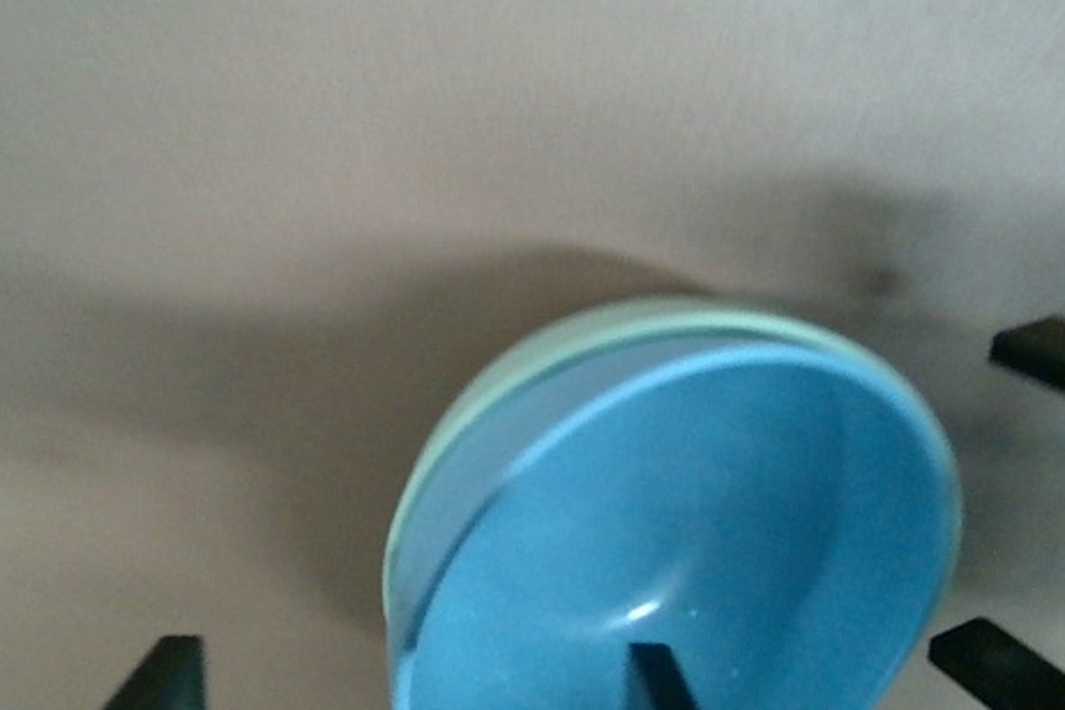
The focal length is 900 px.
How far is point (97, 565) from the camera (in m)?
0.257
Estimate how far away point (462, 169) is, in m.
0.216
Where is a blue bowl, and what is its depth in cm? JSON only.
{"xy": [706, 478], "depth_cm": 23.9}
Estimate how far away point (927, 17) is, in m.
0.206
